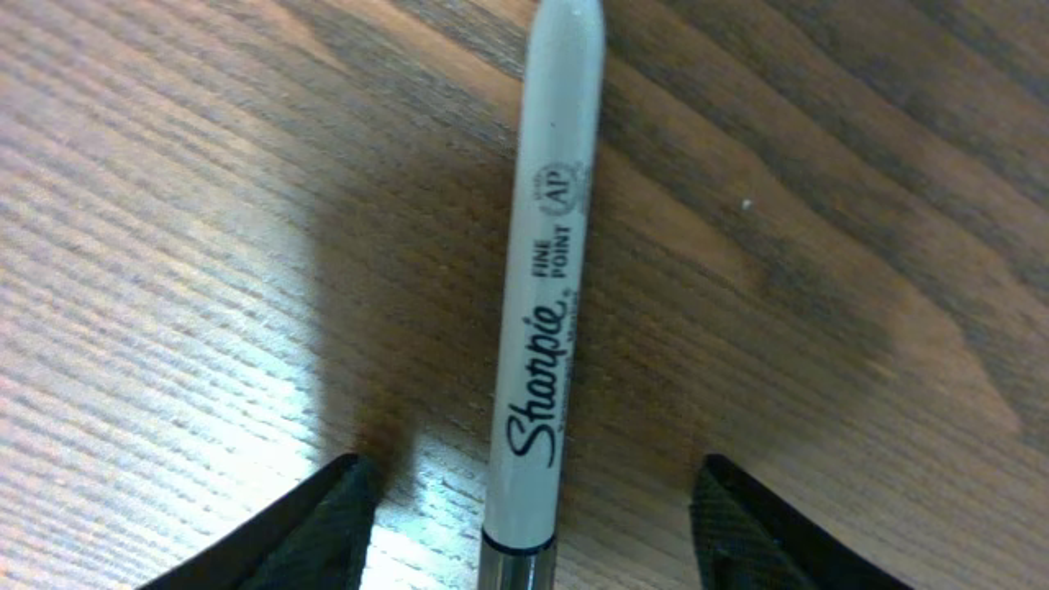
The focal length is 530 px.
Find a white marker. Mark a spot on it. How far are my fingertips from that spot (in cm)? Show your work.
Where the fingertips would meet: pixel (523, 484), depth ≈ 9.5 cm
White marker: pixel (566, 46), depth ≈ 7.3 cm
Forward = object depth − fingertip depth = 7.3 − 9.5 = -2.2 cm
Right of the fingertips ≈ 0.6 cm
Down from the fingertips ≈ -6.8 cm
Total distance = √(forward² + right² + down²) = √((-2.2)² + 0.6² + (-6.8)²) = 7.2 cm
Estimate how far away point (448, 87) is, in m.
0.083
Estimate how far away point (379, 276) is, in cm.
8.9
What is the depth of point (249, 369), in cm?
9.2
